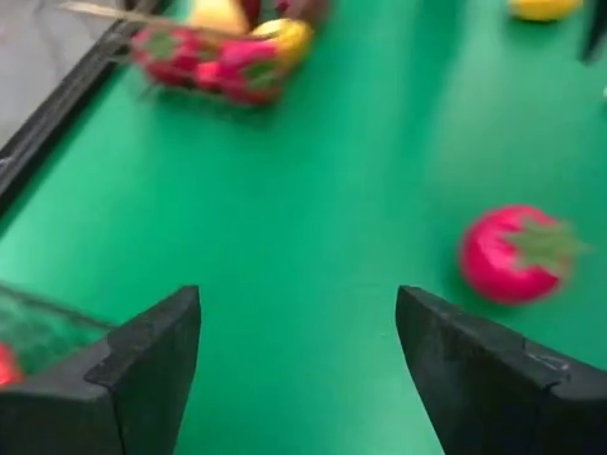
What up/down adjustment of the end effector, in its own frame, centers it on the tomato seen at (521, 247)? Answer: Down 1.8 inches.
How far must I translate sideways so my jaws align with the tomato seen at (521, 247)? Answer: Right 6.3 inches.
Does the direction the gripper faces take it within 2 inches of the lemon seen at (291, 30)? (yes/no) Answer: No.
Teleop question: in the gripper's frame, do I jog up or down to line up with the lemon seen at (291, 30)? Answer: Up.
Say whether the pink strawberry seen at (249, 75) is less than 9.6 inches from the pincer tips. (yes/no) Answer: No.
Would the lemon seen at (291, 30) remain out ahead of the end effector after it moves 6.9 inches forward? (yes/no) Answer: Yes.
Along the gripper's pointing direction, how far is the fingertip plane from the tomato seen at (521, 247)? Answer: 6.0 inches.
